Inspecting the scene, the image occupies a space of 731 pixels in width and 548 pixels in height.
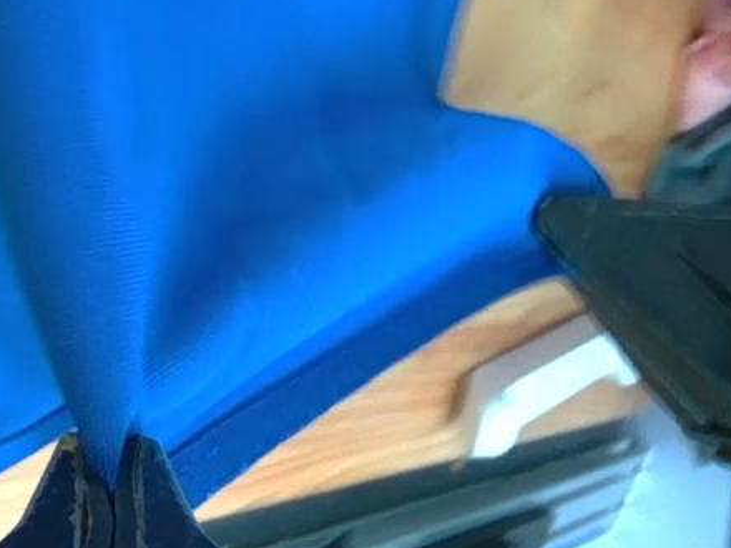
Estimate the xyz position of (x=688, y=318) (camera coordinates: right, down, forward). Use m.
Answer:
(0.083, 0.012, 0.315)

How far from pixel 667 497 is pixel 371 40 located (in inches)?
24.27

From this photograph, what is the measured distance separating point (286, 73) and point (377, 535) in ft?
0.887

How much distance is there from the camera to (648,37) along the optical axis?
1.730ft

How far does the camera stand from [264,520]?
409 mm

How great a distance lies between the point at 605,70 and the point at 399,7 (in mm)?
190

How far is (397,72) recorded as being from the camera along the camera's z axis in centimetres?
34.6

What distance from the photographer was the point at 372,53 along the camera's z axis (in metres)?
0.331

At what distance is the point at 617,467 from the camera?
0.815m

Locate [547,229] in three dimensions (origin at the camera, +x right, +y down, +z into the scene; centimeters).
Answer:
(4.8, -1.2, 31.7)

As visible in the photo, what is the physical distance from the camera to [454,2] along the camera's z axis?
1.189ft

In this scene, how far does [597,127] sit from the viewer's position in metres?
0.519

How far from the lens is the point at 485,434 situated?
49.3 cm

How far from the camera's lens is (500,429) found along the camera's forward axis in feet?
1.643

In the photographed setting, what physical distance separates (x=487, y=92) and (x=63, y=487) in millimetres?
324

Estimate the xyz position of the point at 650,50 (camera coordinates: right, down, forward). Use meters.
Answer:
(0.124, -0.101, 0.533)
